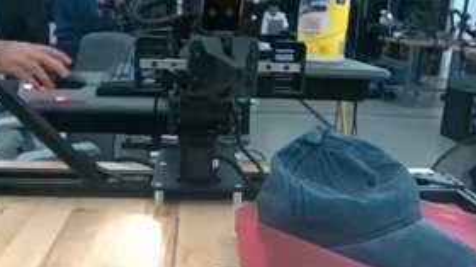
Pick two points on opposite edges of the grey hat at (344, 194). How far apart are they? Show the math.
Real size ≈ 18.3 cm
Edges: (271, 165), (465, 243)
Size in pixels = √((465 − 271)² + (243 − 165)²) = 209 px
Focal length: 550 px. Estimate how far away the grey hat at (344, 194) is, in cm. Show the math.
Distance = focal length × real size ÷ size in pixels = 550 × 18.3 ÷ 209 = 48.2 cm
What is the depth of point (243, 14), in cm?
58.5
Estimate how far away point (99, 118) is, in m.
1.108
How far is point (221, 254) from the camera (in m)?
0.598
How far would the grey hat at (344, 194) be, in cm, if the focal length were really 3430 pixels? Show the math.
Distance = focal length × real size ÷ size in pixels = 3430 × 18.3 ÷ 209 = 300.3 cm
